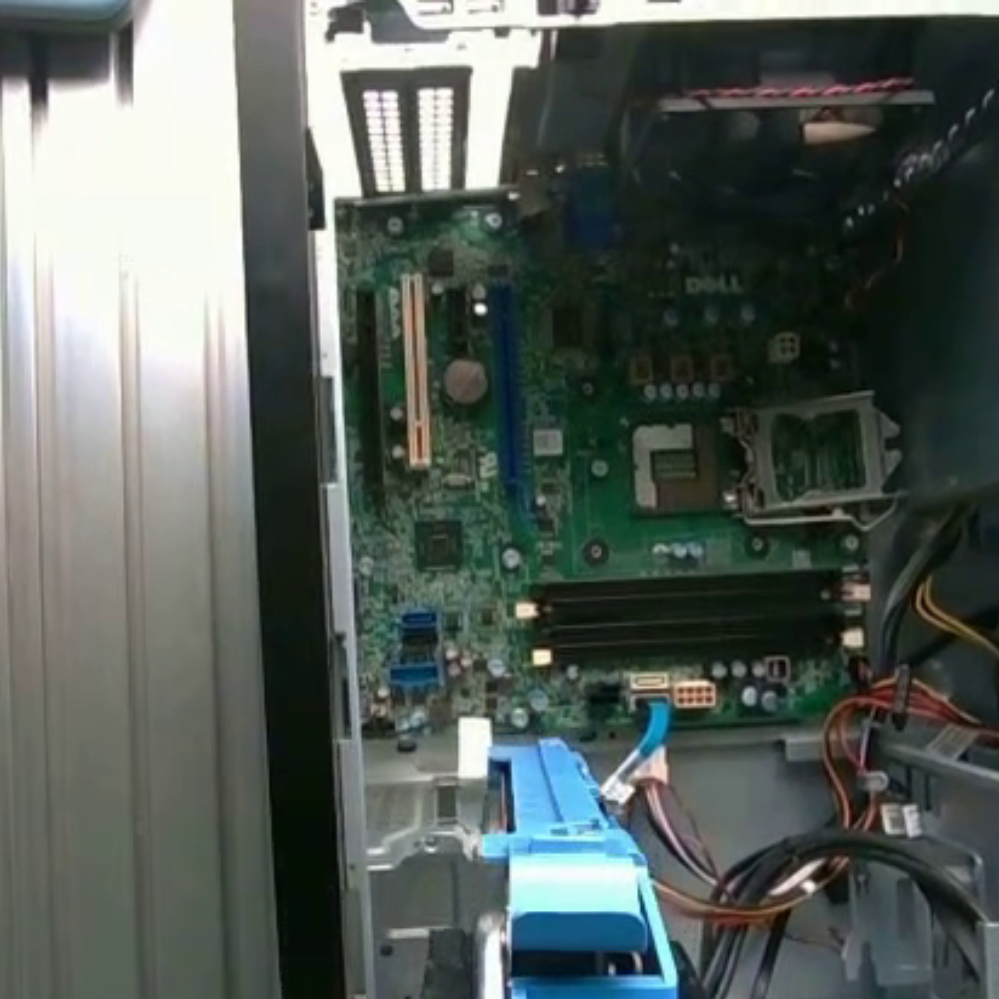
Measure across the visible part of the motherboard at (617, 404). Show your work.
Physical size ≈ 23.4 cm
Edge pixels: (604, 199), (637, 719)
Size in the image = √((637 − 604)² + (719 − 199)²) = 521 px
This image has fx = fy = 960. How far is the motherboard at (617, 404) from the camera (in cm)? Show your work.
Distance from the camera = focal length × physical size ÷ size in the image = 960 × 23.4 ÷ 521 = 43.1 cm
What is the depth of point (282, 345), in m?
0.280
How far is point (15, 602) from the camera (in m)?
0.447
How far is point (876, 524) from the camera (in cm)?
45.9
